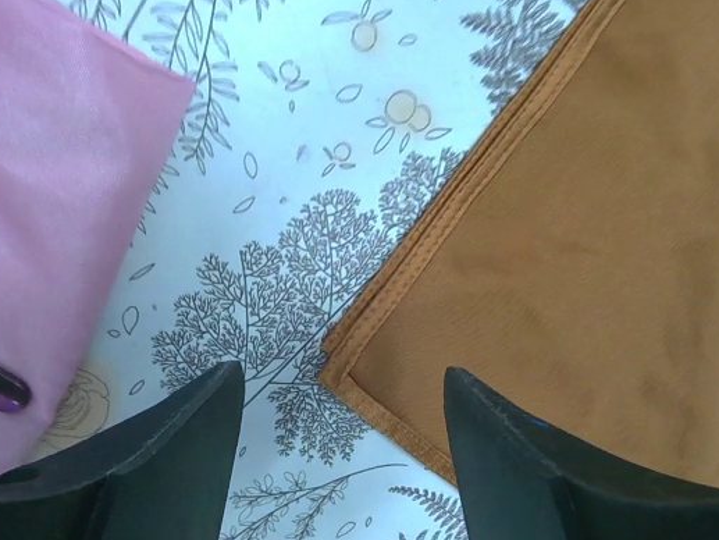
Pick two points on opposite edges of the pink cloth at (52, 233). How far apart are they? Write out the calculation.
Actual span ≈ 11.2 cm
Edges: (52, 0), (52, 419)
Span in pixels = 419 - 0 = 419 px
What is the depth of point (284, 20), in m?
0.16
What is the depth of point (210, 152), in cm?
16.2
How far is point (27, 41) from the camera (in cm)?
11.9
